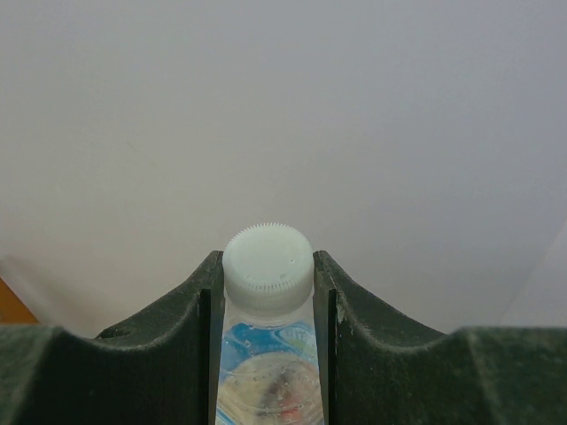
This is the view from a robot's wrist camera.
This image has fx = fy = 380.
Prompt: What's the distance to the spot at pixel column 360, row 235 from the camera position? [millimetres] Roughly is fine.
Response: 430 mm

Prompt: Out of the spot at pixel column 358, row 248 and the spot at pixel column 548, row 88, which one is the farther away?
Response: the spot at pixel column 358, row 248

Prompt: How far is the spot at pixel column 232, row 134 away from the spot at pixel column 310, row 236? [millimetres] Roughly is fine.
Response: 152 mm

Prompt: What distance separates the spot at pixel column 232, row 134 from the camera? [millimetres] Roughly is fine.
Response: 338 mm

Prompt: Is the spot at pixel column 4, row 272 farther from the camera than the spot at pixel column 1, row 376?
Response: yes

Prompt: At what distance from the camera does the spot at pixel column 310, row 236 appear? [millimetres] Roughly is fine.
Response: 429 mm

